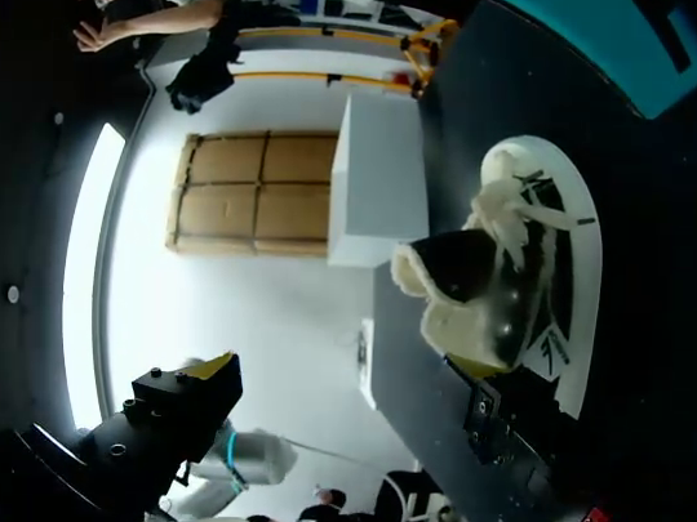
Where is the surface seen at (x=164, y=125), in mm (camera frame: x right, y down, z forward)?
(-1491, -1113, 1649)

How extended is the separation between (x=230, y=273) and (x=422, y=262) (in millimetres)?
1621

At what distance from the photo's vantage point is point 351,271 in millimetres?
1653

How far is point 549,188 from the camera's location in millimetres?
139

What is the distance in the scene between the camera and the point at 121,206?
1.537 meters

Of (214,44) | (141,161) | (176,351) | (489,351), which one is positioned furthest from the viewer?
(141,161)

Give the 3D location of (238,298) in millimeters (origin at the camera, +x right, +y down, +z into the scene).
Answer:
(-673, 229, 1560)

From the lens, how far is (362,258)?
24.97 inches

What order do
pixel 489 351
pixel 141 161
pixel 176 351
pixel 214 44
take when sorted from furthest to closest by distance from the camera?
pixel 141 161 → pixel 176 351 → pixel 214 44 → pixel 489 351

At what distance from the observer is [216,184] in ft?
4.921

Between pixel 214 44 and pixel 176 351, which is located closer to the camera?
pixel 214 44

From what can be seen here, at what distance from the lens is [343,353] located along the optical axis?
1600 mm

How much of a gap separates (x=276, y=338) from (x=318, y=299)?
34.8 cm

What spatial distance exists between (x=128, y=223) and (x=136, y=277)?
16.75 inches

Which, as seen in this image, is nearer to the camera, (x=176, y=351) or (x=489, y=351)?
(x=489, y=351)

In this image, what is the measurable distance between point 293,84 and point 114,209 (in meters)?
1.731

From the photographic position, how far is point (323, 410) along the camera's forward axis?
154.0 centimetres

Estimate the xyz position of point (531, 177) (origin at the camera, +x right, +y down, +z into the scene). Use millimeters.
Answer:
(123, -56, 148)

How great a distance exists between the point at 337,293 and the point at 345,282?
0.255 feet

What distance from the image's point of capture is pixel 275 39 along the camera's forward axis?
4.950 ft

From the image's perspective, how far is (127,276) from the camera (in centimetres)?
148.3

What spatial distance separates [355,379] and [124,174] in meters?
2.347

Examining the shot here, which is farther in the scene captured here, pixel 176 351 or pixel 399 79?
pixel 399 79
